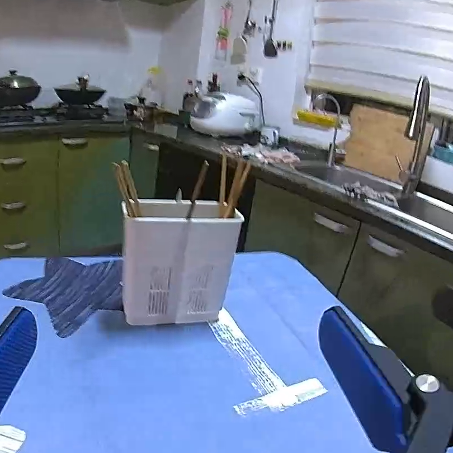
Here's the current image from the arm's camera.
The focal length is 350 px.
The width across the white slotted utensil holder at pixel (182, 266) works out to 14 cm.
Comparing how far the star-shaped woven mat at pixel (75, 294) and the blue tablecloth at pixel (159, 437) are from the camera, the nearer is the blue tablecloth.
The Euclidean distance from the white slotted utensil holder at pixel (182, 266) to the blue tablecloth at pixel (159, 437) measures 21 cm.
